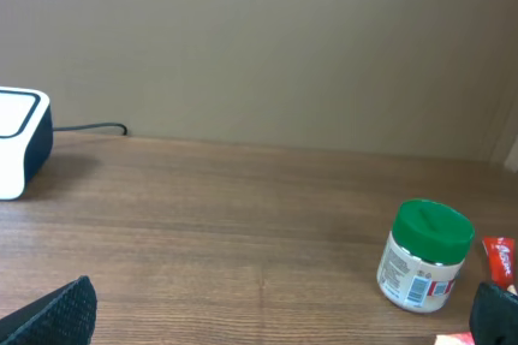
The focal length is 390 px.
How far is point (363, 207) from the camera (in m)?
0.51
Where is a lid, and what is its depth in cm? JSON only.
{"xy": [433, 230], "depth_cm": 33.4}
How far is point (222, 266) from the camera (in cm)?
37.5
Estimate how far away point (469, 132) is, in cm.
68.2
